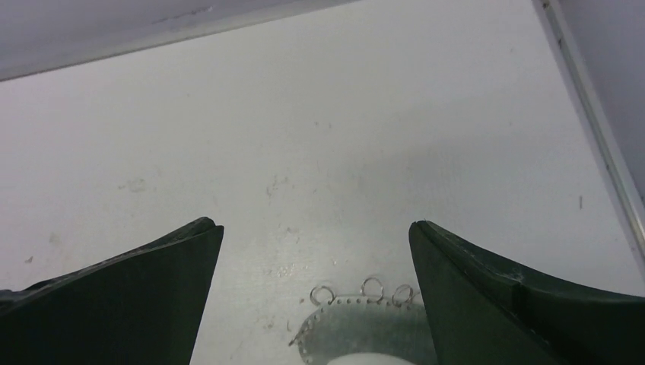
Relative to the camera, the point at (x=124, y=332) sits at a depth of 0.08 m.
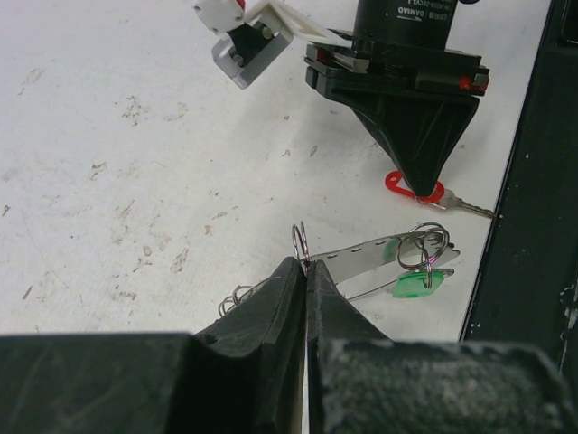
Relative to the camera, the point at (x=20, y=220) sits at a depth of 0.38 m.
